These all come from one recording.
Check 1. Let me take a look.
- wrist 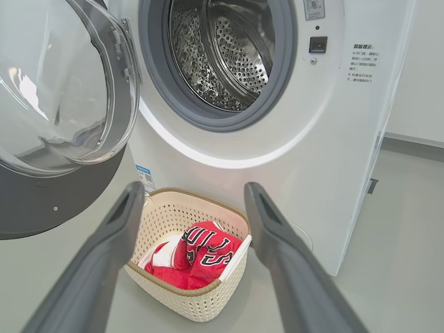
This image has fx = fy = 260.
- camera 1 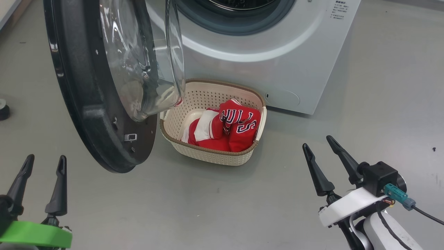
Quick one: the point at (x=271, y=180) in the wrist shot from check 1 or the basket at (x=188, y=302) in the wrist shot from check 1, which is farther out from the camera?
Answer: the point at (x=271, y=180) in the wrist shot from check 1
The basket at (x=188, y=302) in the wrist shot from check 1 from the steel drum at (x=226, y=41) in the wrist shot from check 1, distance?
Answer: approximately 43 cm
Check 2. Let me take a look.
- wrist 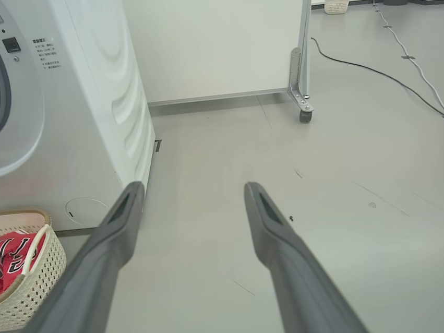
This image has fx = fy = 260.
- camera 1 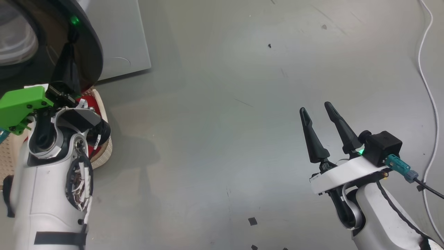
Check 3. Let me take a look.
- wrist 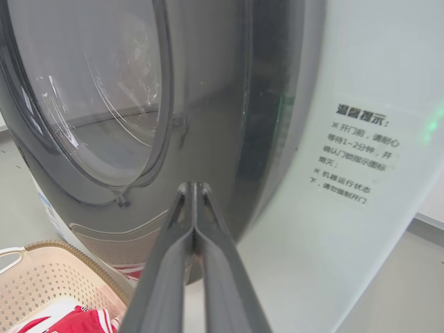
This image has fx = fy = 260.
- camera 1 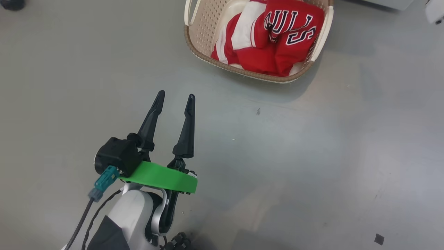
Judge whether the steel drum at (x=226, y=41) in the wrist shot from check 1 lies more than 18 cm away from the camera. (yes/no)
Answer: yes
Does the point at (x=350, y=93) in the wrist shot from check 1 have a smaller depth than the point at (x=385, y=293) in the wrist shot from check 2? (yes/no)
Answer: yes
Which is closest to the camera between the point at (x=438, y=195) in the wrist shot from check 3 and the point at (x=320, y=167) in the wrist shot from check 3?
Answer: the point at (x=320, y=167) in the wrist shot from check 3
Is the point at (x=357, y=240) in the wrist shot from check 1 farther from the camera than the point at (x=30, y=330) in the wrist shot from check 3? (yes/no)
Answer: yes
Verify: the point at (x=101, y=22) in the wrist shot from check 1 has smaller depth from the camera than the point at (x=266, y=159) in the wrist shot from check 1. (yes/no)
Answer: yes
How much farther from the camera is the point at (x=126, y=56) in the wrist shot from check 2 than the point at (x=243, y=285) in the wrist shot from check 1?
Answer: 14 cm
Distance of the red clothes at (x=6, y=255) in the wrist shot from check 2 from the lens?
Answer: approximately 39 cm
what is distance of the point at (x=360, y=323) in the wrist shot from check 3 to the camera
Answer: approximately 42 cm
